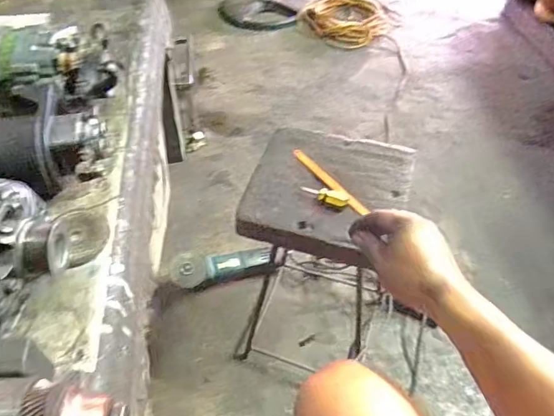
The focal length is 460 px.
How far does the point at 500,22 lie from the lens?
6.778 ft

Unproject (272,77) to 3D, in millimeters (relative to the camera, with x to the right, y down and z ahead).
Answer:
(-32, -556, 1961)

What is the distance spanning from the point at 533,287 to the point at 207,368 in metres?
0.80

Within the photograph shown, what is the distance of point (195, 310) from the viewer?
110.7cm

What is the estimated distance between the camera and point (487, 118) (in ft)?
5.42

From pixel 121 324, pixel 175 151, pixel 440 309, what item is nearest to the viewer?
pixel 440 309

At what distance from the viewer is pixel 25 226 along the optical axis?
45.7 centimetres

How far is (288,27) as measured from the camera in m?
2.12

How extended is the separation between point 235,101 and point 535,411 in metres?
1.48

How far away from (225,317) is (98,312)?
2.066 ft

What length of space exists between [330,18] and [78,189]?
1753 mm

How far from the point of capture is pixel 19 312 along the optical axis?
500mm

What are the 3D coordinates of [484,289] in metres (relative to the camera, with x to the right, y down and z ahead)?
(0.522, 0.208, 1.279)

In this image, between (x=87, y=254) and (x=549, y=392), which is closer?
(x=549, y=392)

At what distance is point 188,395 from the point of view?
100.1 centimetres

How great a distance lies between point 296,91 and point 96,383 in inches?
59.47

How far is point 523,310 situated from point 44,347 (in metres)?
1.13

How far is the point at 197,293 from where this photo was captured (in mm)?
1120

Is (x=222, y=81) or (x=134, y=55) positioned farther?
(x=222, y=81)

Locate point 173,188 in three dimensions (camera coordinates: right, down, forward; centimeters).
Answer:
(-32.4, -6.0, 137.8)

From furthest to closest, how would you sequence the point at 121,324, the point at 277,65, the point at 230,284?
the point at 277,65, the point at 230,284, the point at 121,324

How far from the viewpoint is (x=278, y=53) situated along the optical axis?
2.05 m
